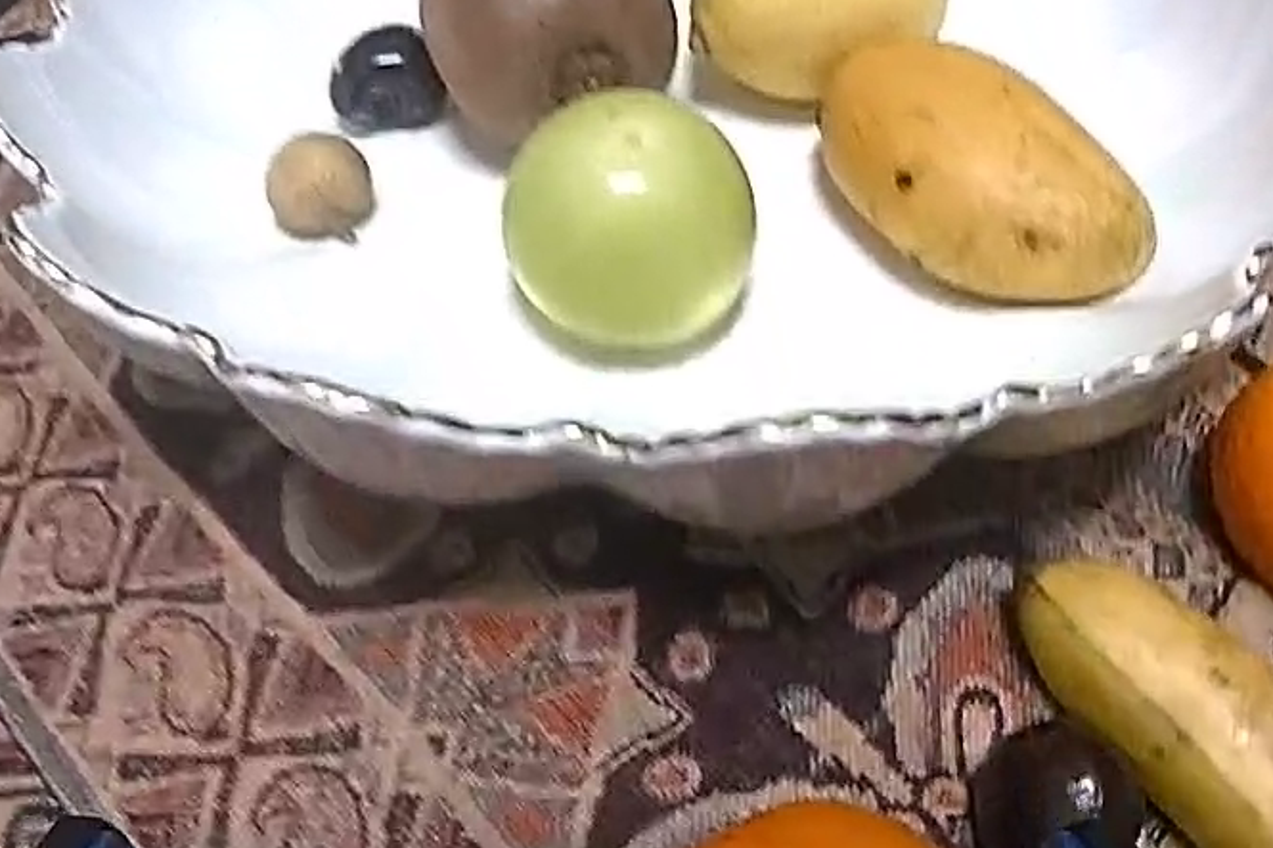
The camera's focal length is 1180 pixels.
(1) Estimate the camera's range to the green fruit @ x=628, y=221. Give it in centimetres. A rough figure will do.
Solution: It's about 20 cm away.
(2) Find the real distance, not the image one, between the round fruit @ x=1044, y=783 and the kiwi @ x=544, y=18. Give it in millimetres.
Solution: Best guess: 173 mm.
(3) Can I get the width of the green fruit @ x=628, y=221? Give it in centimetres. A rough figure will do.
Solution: Somewhere near 5 cm.
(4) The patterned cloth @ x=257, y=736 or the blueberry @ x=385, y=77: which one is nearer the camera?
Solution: Should be the patterned cloth.
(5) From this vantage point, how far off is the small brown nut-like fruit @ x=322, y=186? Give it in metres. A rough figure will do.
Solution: About 0.24 m.
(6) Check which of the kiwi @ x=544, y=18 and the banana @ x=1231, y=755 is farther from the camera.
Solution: the kiwi
